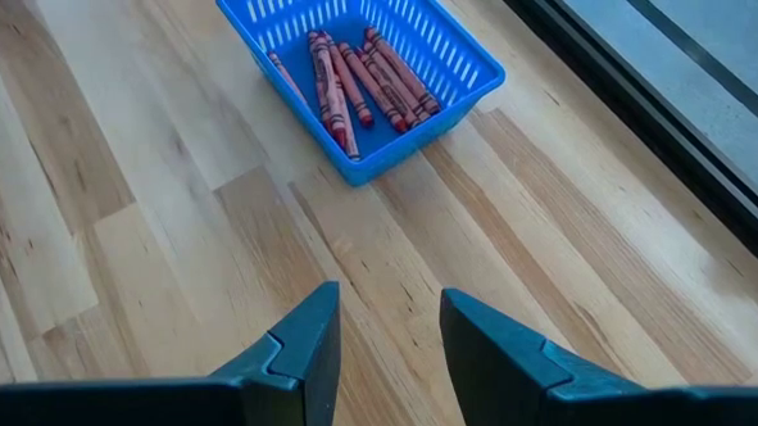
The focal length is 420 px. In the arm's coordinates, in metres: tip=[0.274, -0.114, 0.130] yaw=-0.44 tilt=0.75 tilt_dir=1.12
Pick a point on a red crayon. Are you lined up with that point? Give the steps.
Red crayon: at (407, 75)
Going straight down, the gripper lands at: (378, 356)
Error right in the picture ≈ 0.021 m
Error up in the picture ≈ 0.190 m
Picture right, in the arm's axes = (cos(yaw), sin(yaw)) = (cos(-0.44), sin(-0.44)) = (0.905, -0.426)
Picture up, in the arm's axes = (-sin(yaw), cos(yaw)) = (0.426, 0.905)
Move = error right * picture right + error up * picture up = 0.021 * (0.905, -0.426) + 0.190 * (0.426, 0.905) = (0.100, 0.163) m
Goal = tip + move = (0.274, -0.114) + (0.100, 0.163) = (0.374, 0.049) m
Distance to move = sqrt(0.100^2 + 0.163^2) = 0.191 m
Lined up (within 0.02 m)? 0.191 >= 0.02, so no
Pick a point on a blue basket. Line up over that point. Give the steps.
Blue basket: at (454, 66)
Going straight down, the gripper lands at: (378, 356)
Error right in the picture ≈ 0.049 m
Error up in the picture ≈ 0.178 m
Picture right, in the arm's axes = (cos(yaw), sin(yaw)) = (cos(-0.44), sin(-0.44)) = (0.905, -0.426)
Picture up, in the arm's axes = (-sin(yaw), cos(yaw)) = (0.426, 0.905)
Move = error right * picture right + error up * picture up = 0.049 * (0.905, -0.426) + 0.178 * (0.426, 0.905) = (0.120, 0.140) m
Goal = tip + move = (0.274, -0.114) + (0.120, 0.140) = (0.394, 0.026) m
Distance to move = sqrt(0.120^2 + 0.140^2) = 0.184 m
Lined up already (within 0.02 m)? 0.184 >= 0.02, so no
